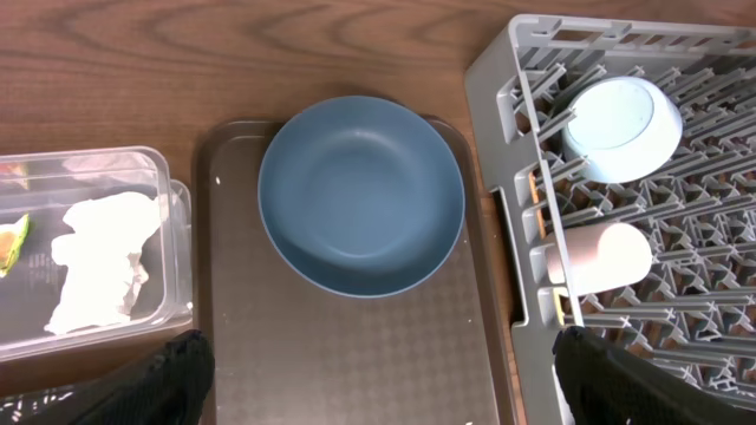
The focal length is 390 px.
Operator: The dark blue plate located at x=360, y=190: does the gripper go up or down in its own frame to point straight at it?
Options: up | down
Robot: down
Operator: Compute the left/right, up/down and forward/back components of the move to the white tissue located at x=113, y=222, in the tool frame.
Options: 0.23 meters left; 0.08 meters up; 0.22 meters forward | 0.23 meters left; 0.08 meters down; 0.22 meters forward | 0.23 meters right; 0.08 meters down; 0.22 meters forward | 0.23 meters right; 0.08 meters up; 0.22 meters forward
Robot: 0.23 meters left; 0.08 meters down; 0.22 meters forward
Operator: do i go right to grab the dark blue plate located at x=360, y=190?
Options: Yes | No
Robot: No
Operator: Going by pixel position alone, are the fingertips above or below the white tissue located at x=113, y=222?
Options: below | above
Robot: below
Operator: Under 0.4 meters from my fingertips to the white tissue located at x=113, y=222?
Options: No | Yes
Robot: Yes
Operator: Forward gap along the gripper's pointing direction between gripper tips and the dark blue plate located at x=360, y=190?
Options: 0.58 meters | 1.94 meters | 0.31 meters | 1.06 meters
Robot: 0.31 meters
